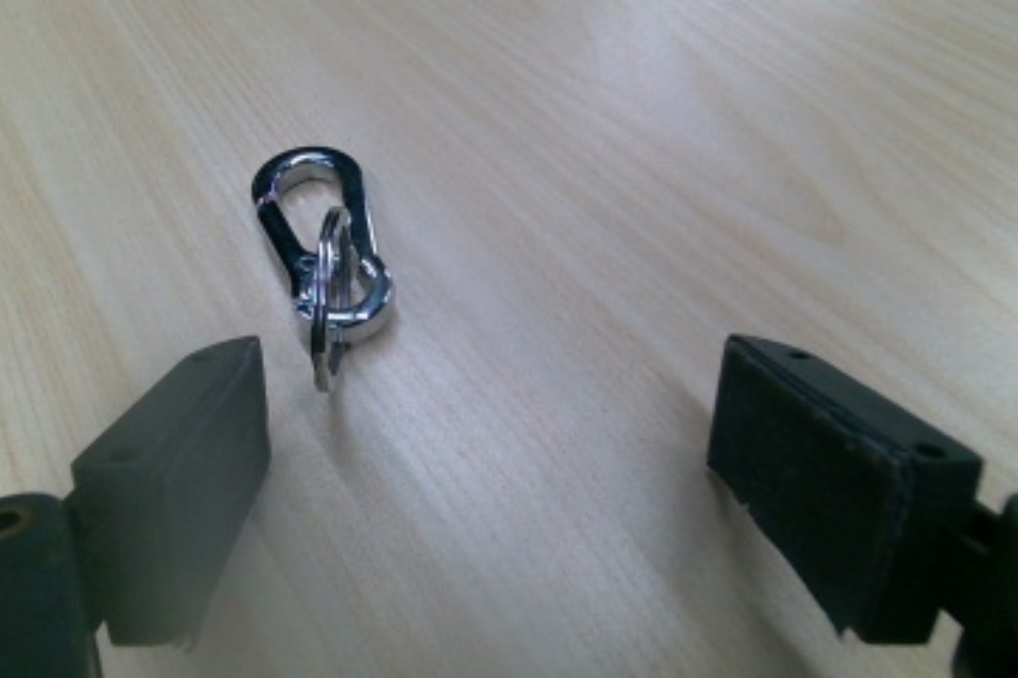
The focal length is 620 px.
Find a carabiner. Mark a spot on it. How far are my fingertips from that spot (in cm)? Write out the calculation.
Where the fingertips would meet: pixel (486, 374), depth: about 11.2 cm
Carabiner: pixel (349, 320), depth: about 11.3 cm
Ahead = object depth - fingertip depth = 11.3 - 11.2 = 0.1 cm
Right of the fingertips: about -2.5 cm
Down from the fingertips: about -1.0 cm
Total distance = sqrt(ahead^2 + right^2 + down^2) = sqrt(0.1^2 + (-2.5)^2 + (-1.0)^2) = 2.7 cm
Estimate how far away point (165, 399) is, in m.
0.073
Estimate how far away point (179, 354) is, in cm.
11.4
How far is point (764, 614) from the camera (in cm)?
9.2
